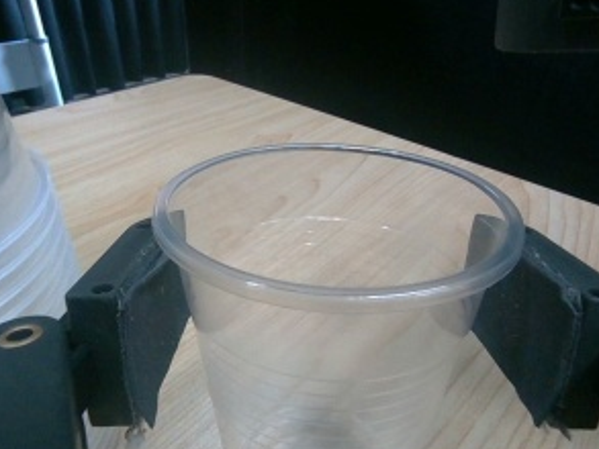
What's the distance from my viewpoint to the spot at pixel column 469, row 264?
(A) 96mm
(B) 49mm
(A) 96mm
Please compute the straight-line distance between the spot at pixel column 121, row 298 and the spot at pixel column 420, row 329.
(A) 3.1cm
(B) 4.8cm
(B) 4.8cm
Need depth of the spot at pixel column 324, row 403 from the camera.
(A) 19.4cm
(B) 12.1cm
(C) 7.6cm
(C) 7.6cm
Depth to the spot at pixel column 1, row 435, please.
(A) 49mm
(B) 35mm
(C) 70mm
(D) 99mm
(A) 49mm
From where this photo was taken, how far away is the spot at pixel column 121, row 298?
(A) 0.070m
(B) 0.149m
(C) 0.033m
(A) 0.070m
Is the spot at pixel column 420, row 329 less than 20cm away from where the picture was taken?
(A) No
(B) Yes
(B) Yes
